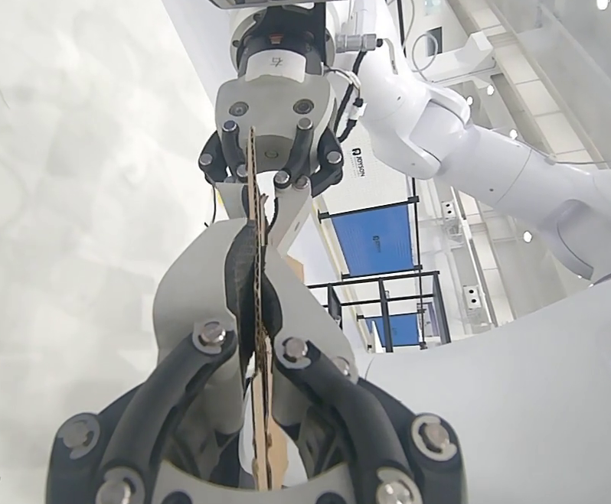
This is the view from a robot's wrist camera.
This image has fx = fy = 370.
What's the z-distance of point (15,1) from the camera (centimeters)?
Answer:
25.4 cm.
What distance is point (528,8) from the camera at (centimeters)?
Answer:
496.5 cm.
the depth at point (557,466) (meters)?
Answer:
0.343 m.
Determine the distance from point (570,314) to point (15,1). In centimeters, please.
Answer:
59.1 cm.
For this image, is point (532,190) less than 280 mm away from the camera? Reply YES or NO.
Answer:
NO.
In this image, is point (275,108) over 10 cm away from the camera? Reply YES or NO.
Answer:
YES.
